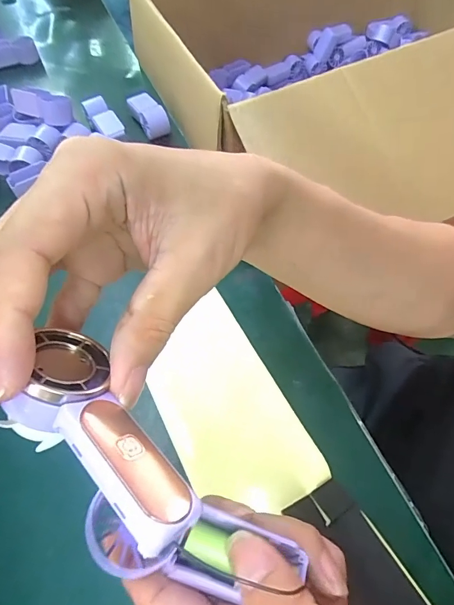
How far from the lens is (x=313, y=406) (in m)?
0.37

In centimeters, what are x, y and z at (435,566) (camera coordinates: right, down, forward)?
(15.4, 19.6, 30.3)

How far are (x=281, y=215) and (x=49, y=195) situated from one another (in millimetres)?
124

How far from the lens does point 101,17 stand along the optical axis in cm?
93.6

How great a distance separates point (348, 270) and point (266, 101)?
0.887ft

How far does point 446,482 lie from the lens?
0.33 m

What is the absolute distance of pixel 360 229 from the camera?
0.26m

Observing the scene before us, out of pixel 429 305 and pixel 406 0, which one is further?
pixel 406 0

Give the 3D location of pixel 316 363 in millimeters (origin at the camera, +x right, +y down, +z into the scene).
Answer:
(87, 60, 398)

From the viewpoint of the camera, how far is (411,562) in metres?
0.30

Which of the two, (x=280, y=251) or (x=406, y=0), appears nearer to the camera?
(x=280, y=251)

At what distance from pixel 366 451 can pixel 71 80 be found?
0.80 meters

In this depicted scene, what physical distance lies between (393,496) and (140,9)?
0.75 metres

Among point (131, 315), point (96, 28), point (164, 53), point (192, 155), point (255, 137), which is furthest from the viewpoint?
point (96, 28)

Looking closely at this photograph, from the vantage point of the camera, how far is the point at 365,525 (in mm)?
312

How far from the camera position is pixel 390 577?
0.29 m

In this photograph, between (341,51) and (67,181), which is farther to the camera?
(341,51)

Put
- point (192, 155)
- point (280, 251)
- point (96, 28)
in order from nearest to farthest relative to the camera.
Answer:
point (192, 155)
point (280, 251)
point (96, 28)

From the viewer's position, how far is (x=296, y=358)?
40.2 centimetres

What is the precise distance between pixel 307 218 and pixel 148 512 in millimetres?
169

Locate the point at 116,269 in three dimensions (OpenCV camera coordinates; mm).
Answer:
(-53, -16, 196)

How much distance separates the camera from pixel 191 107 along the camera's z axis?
563 mm

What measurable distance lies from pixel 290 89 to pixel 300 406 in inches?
13.24
